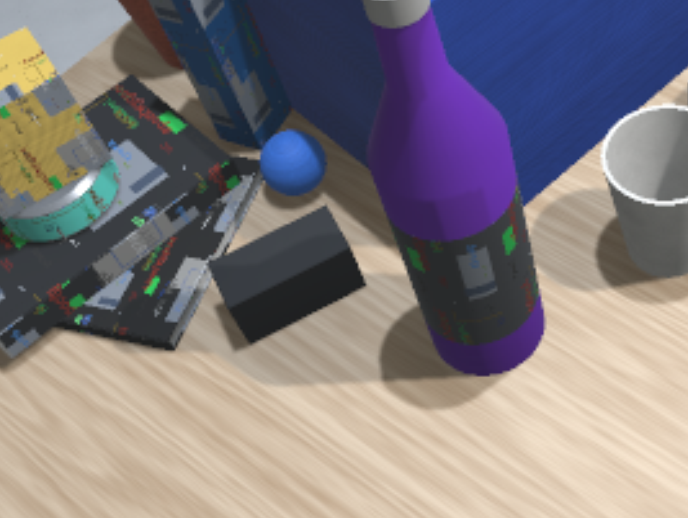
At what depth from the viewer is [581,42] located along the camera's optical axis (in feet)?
2.32

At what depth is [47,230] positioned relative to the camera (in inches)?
31.47

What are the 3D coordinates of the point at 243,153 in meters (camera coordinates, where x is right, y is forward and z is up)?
(-0.076, 0.873, 0.082)

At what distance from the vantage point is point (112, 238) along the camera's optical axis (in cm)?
80.2

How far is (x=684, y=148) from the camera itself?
69.1cm

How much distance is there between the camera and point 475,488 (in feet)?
2.19

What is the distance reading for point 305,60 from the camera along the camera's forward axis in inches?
30.81

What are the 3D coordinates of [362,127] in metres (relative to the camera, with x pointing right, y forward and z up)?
(0.013, 0.779, 0.092)

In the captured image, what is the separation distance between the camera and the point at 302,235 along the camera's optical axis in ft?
2.46

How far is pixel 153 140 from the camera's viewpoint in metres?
0.85

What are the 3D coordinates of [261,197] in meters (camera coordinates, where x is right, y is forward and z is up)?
(-0.060, 0.843, 0.046)

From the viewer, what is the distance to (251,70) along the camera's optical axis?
82.6cm
